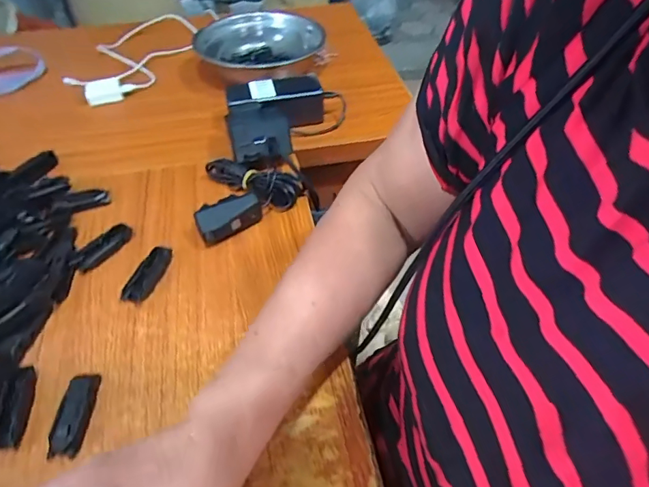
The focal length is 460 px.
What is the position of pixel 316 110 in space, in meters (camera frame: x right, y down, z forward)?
(-0.011, -0.180, 0.624)

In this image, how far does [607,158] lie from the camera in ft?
0.539

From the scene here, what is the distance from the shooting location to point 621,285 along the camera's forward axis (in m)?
0.162

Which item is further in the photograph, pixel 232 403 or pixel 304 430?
pixel 304 430

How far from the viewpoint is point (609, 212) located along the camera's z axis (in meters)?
0.161

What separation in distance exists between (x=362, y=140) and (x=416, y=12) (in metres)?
1.954

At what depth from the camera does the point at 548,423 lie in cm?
18.3

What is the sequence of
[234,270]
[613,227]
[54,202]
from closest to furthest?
[613,227], [234,270], [54,202]

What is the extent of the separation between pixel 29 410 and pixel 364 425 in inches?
10.44

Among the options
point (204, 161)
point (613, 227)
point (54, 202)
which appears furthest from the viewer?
point (204, 161)

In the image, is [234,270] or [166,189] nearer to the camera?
[234,270]

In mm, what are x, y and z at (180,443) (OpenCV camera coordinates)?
(-84, 116, 266)

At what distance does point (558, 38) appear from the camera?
18.4 cm

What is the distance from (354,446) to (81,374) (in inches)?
9.27

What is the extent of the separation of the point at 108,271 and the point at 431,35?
2162 millimetres

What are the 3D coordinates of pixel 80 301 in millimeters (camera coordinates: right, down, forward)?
(-233, 56, 440)

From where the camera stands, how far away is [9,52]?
0.750m

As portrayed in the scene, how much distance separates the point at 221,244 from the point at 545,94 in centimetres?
36.2

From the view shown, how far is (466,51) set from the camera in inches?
8.93

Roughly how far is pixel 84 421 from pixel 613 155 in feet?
1.270

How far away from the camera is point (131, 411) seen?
0.365 meters

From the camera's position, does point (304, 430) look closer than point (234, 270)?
Yes

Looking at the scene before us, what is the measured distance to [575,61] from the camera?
0.594ft
